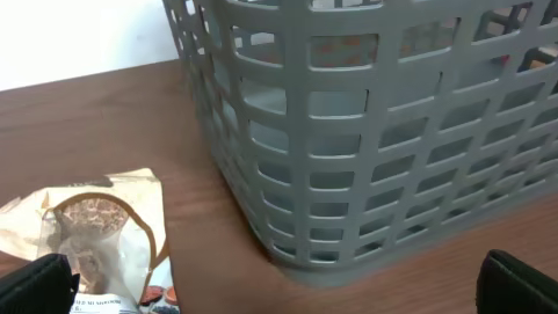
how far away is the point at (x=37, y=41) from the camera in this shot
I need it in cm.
50.5 cm
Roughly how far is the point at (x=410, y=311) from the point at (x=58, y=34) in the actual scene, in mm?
550 mm
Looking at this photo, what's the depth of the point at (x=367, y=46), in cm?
43.0 cm
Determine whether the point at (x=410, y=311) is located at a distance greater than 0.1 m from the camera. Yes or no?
Yes
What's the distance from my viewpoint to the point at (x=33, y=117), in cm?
46.1 cm
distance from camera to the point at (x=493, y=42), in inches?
6.1 in
